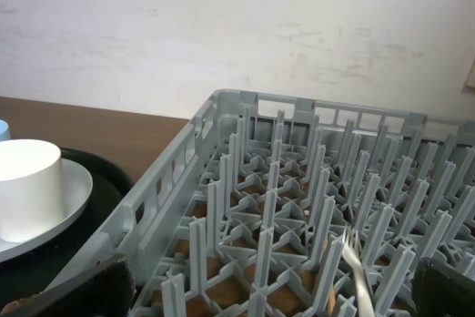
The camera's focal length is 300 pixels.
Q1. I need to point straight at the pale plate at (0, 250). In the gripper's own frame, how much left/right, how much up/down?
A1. 0.244 m to the left and 0.109 m down

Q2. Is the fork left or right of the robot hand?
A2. Right

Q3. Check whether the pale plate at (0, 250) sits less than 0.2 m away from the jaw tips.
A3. No

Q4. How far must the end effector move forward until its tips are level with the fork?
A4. 0.168 m

